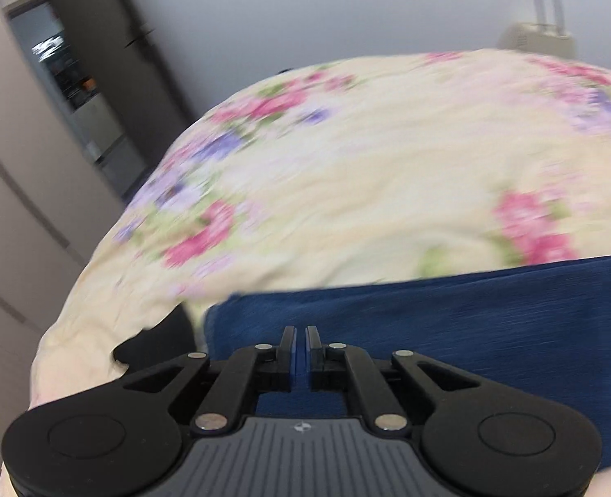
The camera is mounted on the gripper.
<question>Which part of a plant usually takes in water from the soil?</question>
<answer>the roots</answer>
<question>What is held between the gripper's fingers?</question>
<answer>nothing</answer>
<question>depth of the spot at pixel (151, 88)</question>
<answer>Its depth is about 176.3 cm.</answer>
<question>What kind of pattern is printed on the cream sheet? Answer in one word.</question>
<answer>floral</answer>
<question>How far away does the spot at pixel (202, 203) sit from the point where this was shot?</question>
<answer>It's roughly 45.2 cm from the lens.</answer>
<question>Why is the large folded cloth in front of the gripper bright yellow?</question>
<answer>It's navy blue, not yellow</answer>
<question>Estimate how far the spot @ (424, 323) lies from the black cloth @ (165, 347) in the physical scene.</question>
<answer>Looks like 26.3 cm.</answer>
